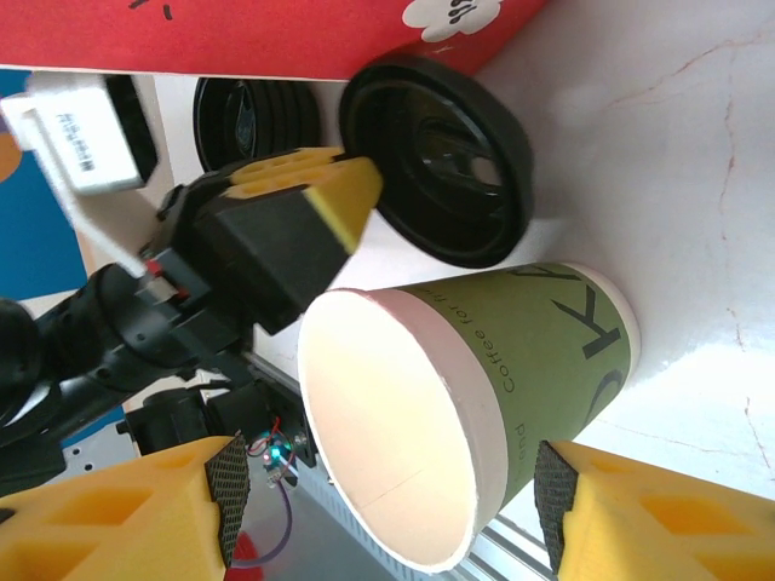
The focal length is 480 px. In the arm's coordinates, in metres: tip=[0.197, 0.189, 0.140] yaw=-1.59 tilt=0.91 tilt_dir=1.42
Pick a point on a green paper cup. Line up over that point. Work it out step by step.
Green paper cup: at (533, 363)
Where the gripper would land: (677, 305)
Gap right in the picture: about -0.010 m
Gap up in the picture: about -0.003 m
Picture right, in the arm's axes = (cos(yaw), sin(yaw)) = (cos(-1.59), sin(-1.59)) = (-0.019, -1.000)
Picture up, in the arm's axes = (-sin(yaw), cos(yaw)) = (1.000, -0.019)
Move = gap right * picture right + gap up * picture up = -0.010 * (-0.019, -1.000) + (-0.003) * (1.000, -0.019) = (-0.003, 0.010) m
Target = tip + move = (0.197, 0.189) + (-0.003, 0.010) = (0.194, 0.199) m
Length of the move = sqrt((-0.003)^2 + 0.010^2) = 0.010 m
Lined up already (within 0.02 m)? 0.010 < 0.02, so yes
